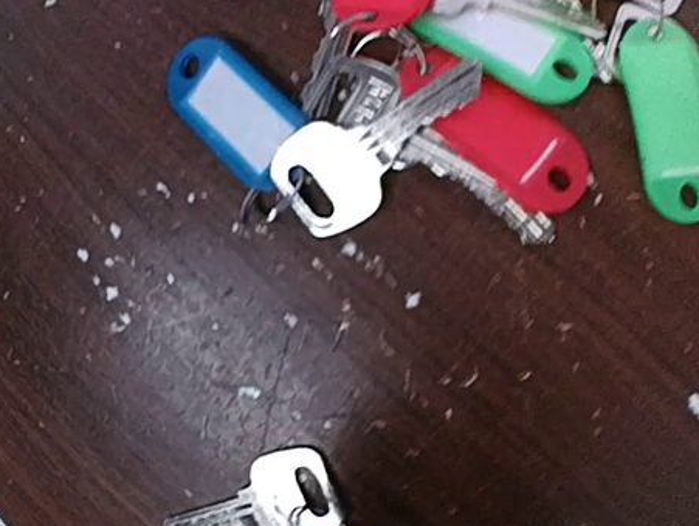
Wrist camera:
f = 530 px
how far away is pixel (628, 245) from the camera in this shot -> approximately 0.109 m
In this picture, how far from the camera is pixel (228, 101)? -> approximately 0.122 m
Kindly provide the distance between pixel (453, 61) and pixel (571, 325). -> approximately 0.065 m
